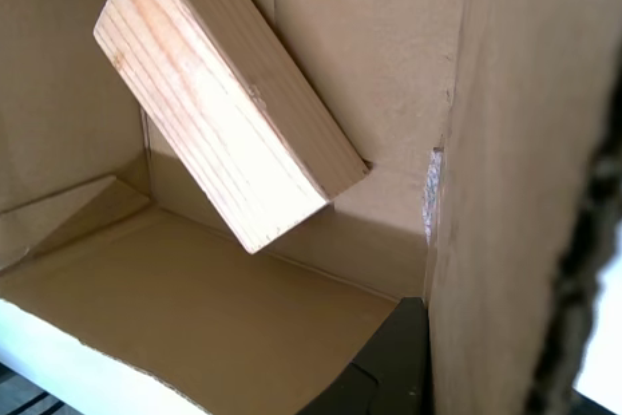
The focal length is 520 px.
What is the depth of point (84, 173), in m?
0.276
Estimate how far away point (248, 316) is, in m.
0.242
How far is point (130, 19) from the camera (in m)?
0.220
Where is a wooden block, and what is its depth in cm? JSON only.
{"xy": [181, 30], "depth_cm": 20.9}
